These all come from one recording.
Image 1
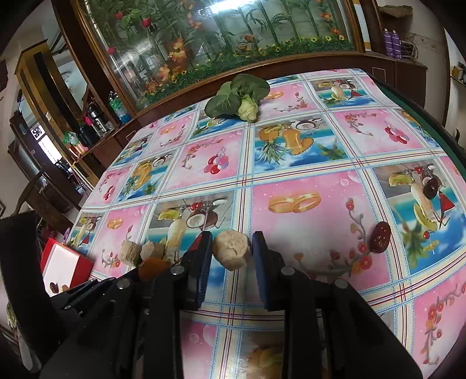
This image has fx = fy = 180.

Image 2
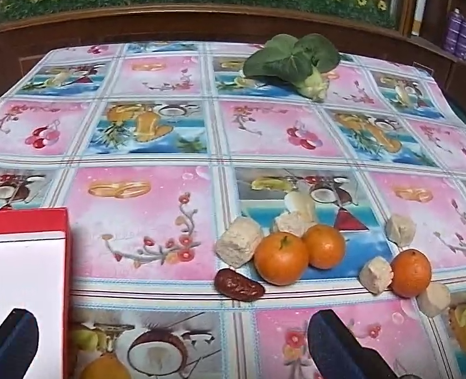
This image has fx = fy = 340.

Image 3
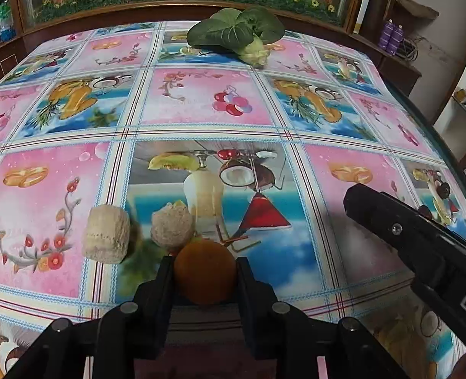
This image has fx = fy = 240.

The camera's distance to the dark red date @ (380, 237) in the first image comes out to 3.9 inches.
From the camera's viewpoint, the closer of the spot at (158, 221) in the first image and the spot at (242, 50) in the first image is the spot at (158, 221) in the first image.
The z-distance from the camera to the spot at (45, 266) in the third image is 4.1 inches.
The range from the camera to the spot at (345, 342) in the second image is 3.5 inches.
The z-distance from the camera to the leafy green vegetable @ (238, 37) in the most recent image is 10.9 inches.
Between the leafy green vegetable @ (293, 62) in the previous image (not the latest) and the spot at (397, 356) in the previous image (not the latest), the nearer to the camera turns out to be the spot at (397, 356) in the previous image (not the latest).
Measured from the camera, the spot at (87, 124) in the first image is 46.8 inches away.
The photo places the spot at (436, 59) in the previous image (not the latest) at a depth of 48.8 inches.
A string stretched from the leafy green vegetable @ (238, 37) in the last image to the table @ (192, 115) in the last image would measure 6.4 inches.
